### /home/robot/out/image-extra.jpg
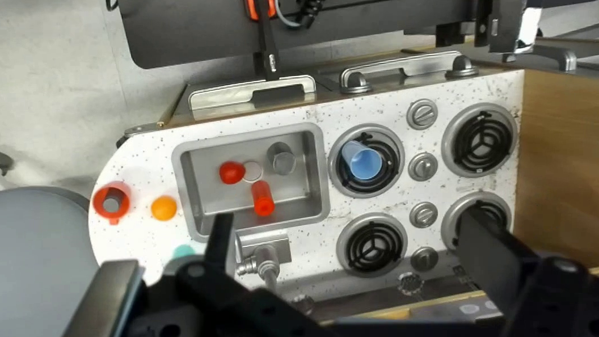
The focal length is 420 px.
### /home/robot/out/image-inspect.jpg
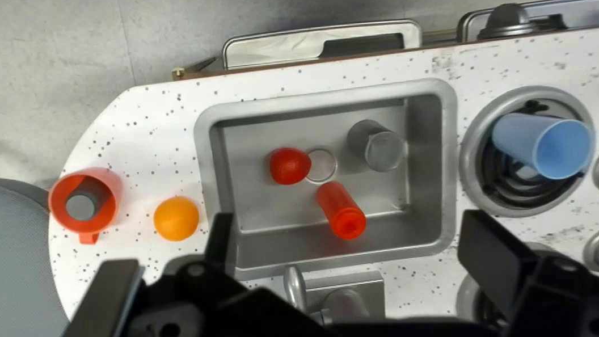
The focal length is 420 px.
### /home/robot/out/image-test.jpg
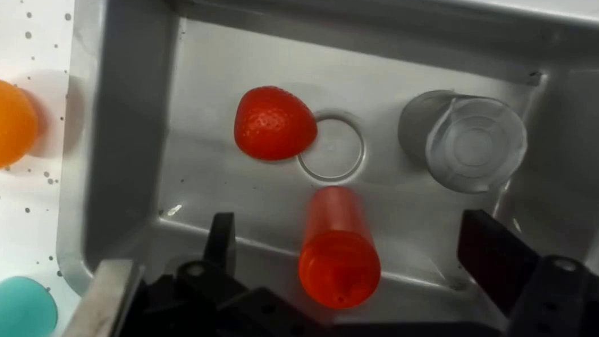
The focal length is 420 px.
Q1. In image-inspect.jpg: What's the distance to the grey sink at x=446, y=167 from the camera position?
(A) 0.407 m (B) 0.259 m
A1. A

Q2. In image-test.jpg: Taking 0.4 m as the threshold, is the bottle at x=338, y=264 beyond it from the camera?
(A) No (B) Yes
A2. A

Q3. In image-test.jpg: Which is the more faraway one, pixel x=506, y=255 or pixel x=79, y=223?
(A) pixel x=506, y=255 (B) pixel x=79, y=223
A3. B

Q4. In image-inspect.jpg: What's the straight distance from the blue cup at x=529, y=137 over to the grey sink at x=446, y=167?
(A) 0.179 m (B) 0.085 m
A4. B

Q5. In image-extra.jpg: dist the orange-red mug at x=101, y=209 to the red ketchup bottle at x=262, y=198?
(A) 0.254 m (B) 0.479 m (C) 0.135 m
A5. A

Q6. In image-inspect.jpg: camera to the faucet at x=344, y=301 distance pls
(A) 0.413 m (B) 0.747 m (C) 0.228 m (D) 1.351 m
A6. A

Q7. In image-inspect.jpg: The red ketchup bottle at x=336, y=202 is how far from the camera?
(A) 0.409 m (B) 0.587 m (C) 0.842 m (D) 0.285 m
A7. A

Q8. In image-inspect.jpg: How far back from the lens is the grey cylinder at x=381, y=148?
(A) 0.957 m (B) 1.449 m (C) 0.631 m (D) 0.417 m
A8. D

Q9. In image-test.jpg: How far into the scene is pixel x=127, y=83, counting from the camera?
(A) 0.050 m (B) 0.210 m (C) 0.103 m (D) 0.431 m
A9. B

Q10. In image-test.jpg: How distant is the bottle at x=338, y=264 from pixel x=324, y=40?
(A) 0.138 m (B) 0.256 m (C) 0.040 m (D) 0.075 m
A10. A

